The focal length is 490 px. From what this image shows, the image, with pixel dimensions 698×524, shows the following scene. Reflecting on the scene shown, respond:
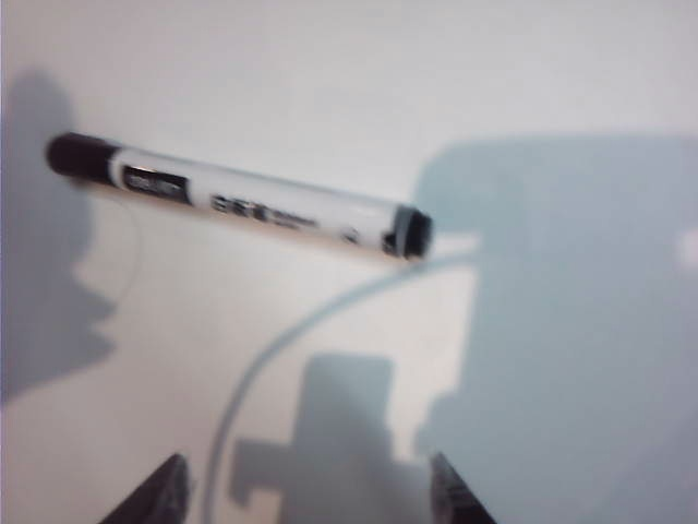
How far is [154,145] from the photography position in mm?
186

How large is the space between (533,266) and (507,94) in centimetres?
5.2

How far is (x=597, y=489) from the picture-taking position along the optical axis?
0.440 feet

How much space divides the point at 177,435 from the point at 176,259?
0.06m

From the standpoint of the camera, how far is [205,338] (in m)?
0.17

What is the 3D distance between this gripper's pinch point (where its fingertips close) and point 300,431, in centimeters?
6.8

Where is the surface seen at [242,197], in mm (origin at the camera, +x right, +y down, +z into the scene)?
(-36, -20, 158)

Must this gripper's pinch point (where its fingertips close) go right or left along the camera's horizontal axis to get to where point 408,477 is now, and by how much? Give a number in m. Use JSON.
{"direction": "right", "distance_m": 0.025}

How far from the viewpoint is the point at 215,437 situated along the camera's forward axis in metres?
0.17

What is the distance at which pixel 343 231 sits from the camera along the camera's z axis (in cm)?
14.8

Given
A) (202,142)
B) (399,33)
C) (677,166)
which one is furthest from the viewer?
(202,142)

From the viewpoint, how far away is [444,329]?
0.15 m

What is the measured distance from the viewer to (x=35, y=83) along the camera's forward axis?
0.21 metres

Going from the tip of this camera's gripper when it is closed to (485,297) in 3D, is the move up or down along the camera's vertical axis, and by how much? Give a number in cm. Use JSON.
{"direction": "up", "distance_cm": 2.6}

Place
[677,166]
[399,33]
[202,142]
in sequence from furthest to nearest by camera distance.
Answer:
[202,142]
[399,33]
[677,166]

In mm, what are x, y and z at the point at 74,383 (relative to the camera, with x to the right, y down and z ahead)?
(-106, 47, 189)

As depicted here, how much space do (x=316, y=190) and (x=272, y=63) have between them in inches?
2.01

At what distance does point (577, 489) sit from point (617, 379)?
3.2 centimetres

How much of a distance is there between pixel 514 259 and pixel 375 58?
3.06 inches

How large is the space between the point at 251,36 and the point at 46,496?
0.616 ft

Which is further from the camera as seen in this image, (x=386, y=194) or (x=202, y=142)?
(x=202, y=142)

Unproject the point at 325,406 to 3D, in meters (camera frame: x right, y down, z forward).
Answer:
(-0.009, 0.047, 0.159)

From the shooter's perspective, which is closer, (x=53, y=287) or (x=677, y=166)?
(x=677, y=166)

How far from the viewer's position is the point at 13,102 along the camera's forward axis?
21.0cm

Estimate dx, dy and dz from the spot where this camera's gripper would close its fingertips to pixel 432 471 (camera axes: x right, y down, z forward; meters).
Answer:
(0.032, 0.025, 0.051)

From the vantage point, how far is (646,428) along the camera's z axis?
0.432 feet
